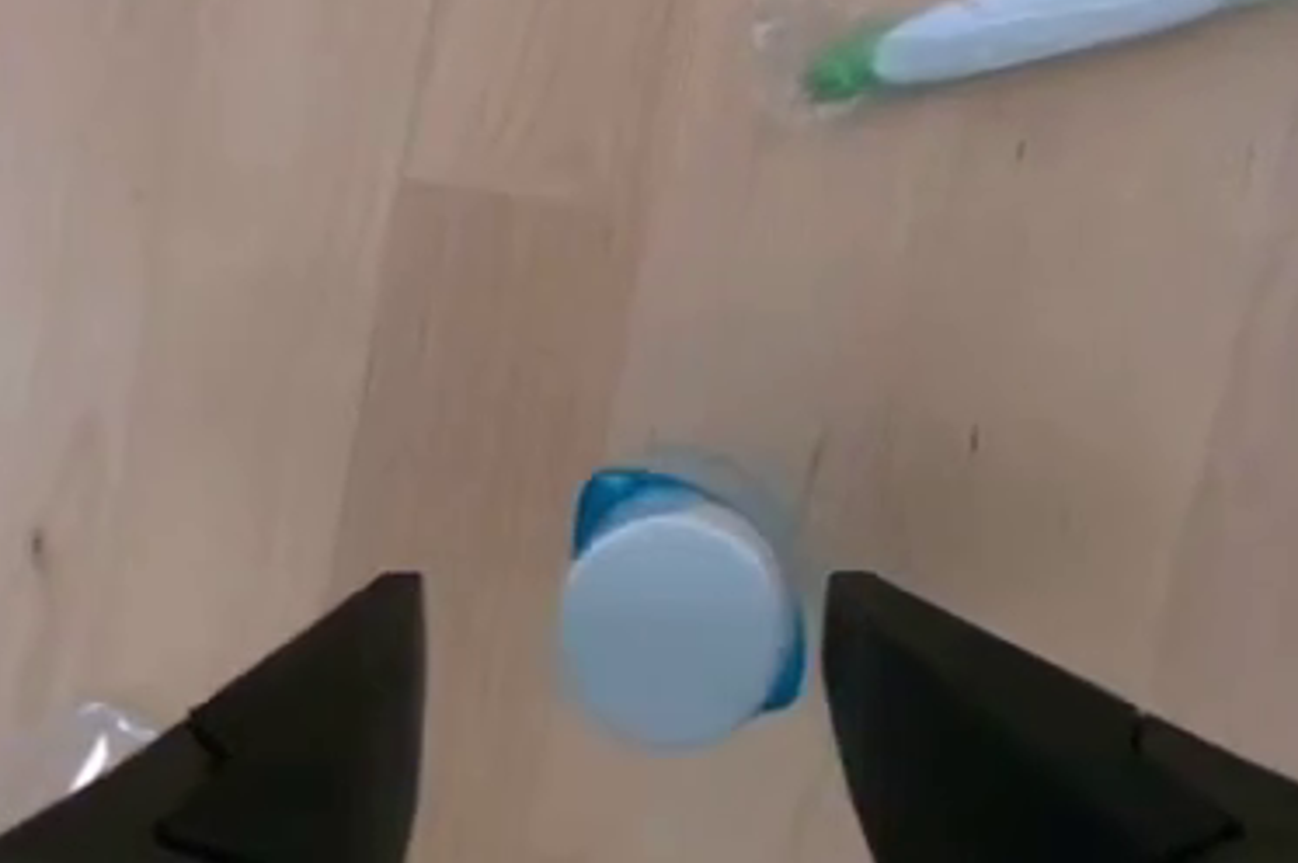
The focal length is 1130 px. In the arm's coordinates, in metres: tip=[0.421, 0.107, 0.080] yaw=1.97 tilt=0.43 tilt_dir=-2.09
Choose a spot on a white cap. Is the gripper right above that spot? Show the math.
White cap: pixel (680, 610)
Going straight down, the gripper lands at: (652, 609)
Gap right in the image: about 0.003 m
Gap up in the image: about 0.000 m
Image right, in the arm's axes = (cos(yaw), sin(yaw)) = (cos(1.97), sin(1.97)) = (-0.389, 0.921)
Image up, in the arm's axes = (-sin(yaw), cos(yaw)) = (-0.921, -0.389)
Move = gap right * image right + gap up * image up = 0.003 * (-0.389, 0.921) + 0.000 * (-0.921, -0.389) = (-0.001, 0.003) m
Goal = tip + move = (0.421, 0.107) + (-0.001, 0.003) = (0.420, 0.110) m
Distance to move = sqrt((-0.001)^2 + 0.003^2) = 0.003 m
Lined up (within 0.02 m)? 0.003 < 0.02, so yes
